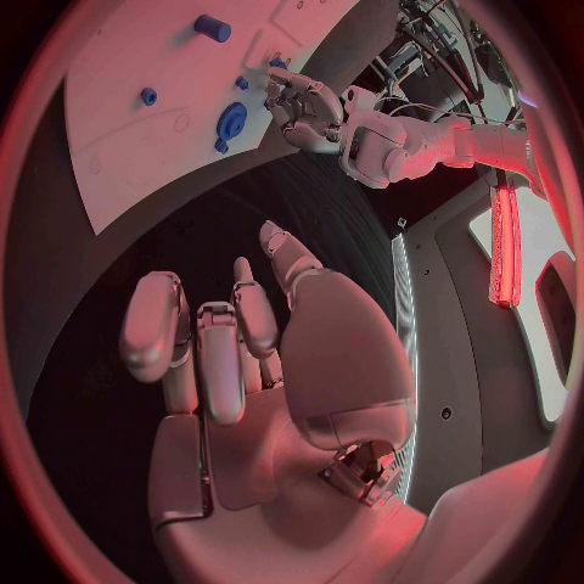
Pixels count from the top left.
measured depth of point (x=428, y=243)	178.4 centimetres
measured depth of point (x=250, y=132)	29.0 centimetres
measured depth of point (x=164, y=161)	16.7 centimetres
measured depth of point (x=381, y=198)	233.8 centimetres
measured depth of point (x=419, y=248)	190.9 centimetres
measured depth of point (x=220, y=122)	19.7 centimetres
